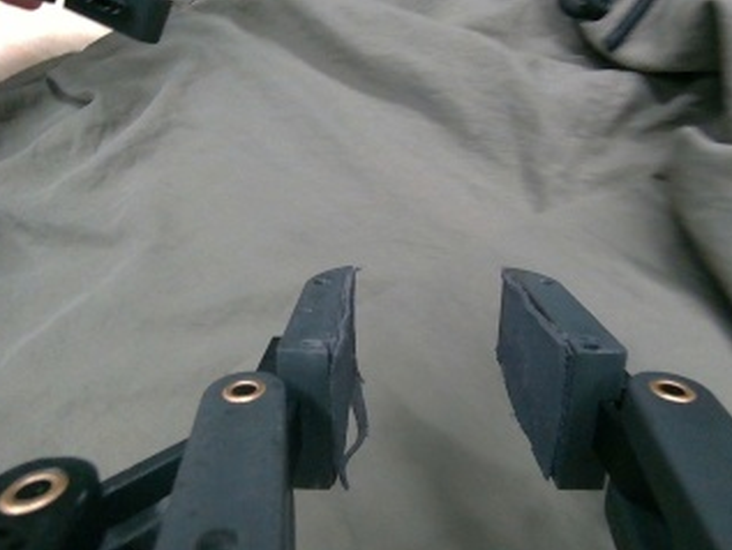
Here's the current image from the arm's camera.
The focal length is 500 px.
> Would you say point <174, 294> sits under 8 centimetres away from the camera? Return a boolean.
False
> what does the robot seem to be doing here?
it looks like it's handling a piece of cloth, maybe to fold it or straighten it out.
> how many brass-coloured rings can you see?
three
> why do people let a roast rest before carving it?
resting helps the meat hold on to more of its juices when it's cut.
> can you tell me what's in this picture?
a dark two-fingered gripper is held open over a wrinkled grey-green piece of cloth, with some dark objects partly in view at the top.
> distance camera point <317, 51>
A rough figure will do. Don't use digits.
Twenty-six centimetres.
